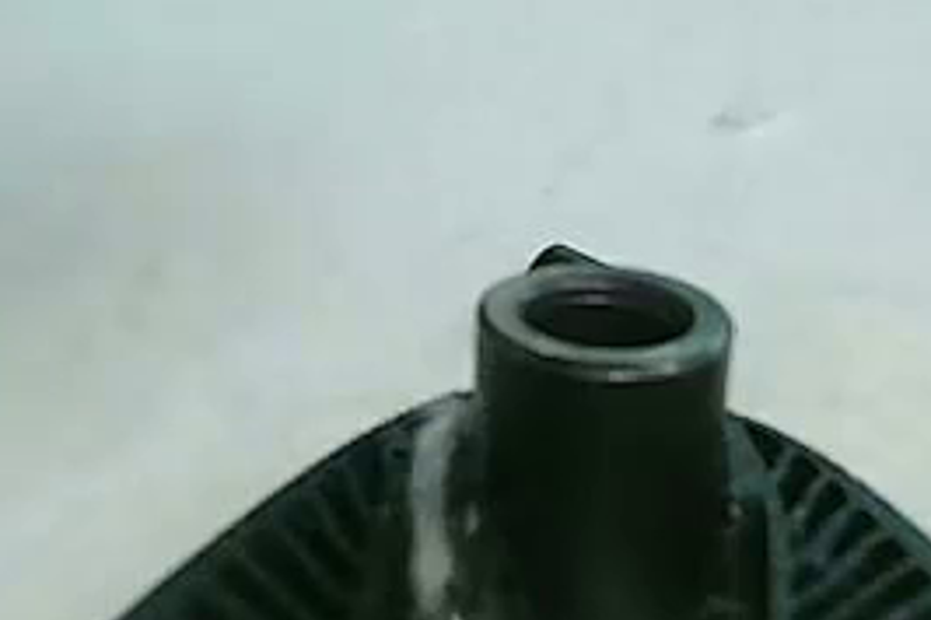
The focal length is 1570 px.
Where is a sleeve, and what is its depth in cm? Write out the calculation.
Position in the image: (600, 506)
Edges: (415, 511), (726, 526)
Apparent size = sqrt((726 - 415)^2 + (526 - 511)^2) = 311 px
Real size: about 2.5 cm
Depth = focal length * real size / apparent size = 1570 * 2.5 / 311 = 12.6 cm
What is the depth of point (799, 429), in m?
0.279
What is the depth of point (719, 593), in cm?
12.7
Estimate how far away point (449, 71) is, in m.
0.364
